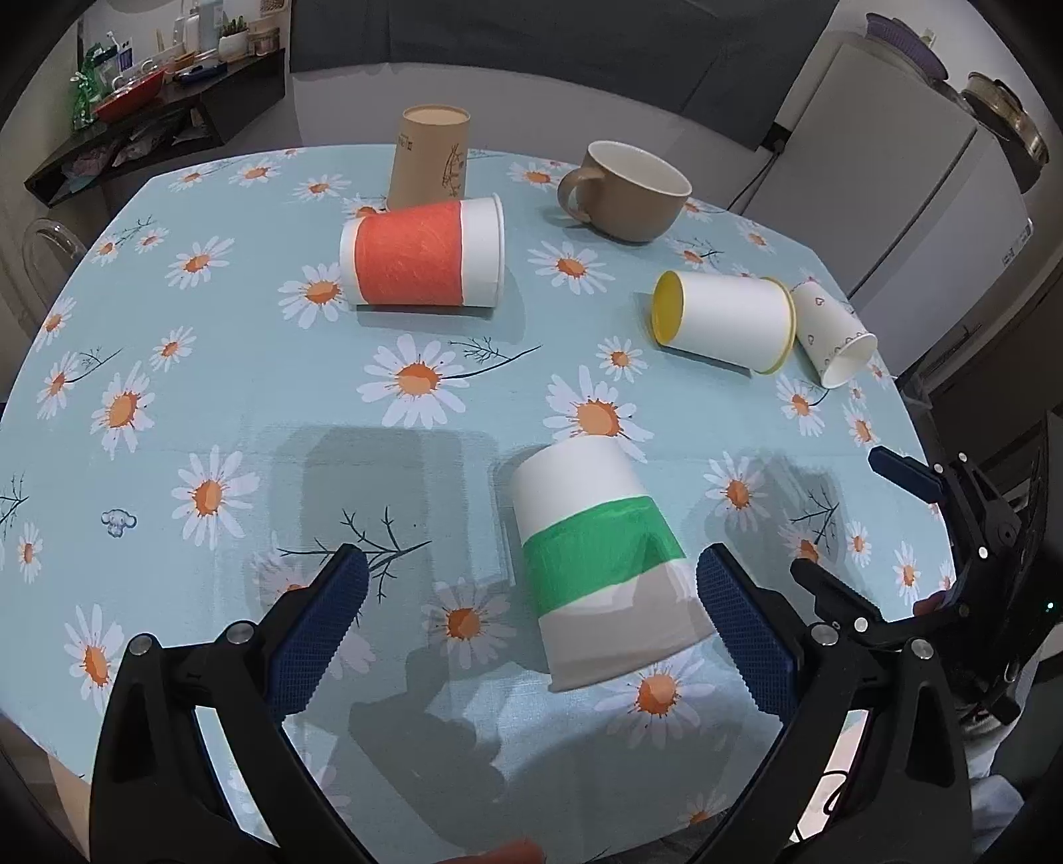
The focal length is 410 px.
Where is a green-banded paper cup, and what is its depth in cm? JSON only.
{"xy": [610, 577], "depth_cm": 12.8}
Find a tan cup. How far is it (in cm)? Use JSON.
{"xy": [433, 133], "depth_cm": 22.6}
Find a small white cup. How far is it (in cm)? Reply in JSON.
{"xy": [836, 340], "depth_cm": 28.0}
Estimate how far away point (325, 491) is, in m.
0.18
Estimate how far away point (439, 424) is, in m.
0.21
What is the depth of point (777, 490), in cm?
24.5
